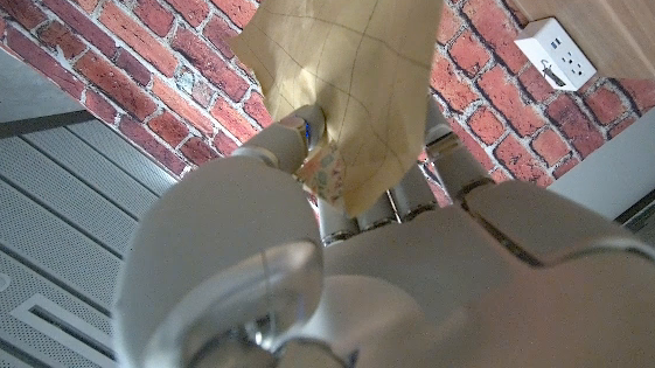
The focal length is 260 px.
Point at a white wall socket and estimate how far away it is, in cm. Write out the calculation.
Pixel: (557, 50)
Opposite edges: (530, 24), (581, 86)
Apparent span = √((581 − 530)² + (86 − 24)²) = 80 px
Actual span ≈ 15.0 cm
Distance from the camera = focal length × actual span ÷ apparent span = 260 × 15.0 ÷ 80 = 48.8 cm
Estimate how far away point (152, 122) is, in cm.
66.4
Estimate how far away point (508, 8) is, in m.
0.55
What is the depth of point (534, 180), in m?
0.66
